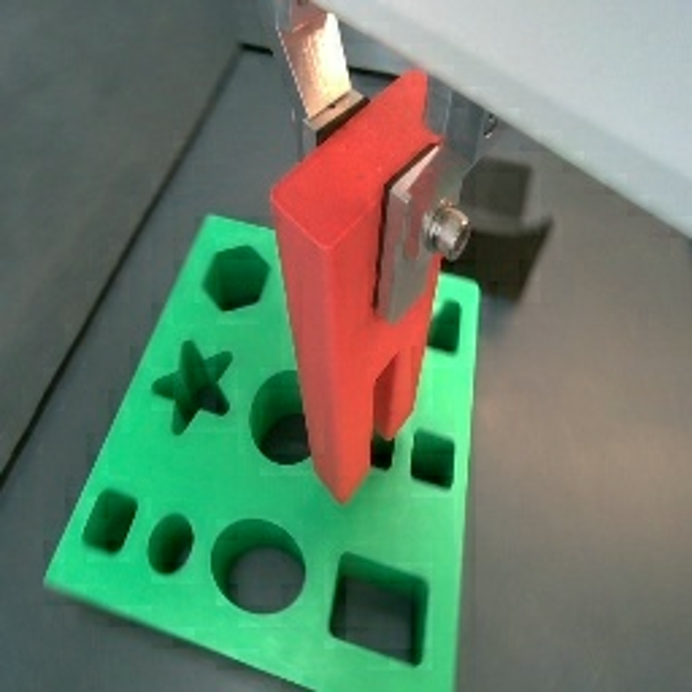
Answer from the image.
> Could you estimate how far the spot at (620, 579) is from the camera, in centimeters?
29.0
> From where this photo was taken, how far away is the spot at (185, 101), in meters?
0.472
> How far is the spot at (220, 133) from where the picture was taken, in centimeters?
48.7
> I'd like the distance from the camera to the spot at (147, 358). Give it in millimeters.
302
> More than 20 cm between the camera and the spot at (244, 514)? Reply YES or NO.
YES
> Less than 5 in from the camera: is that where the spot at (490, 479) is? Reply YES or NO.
NO
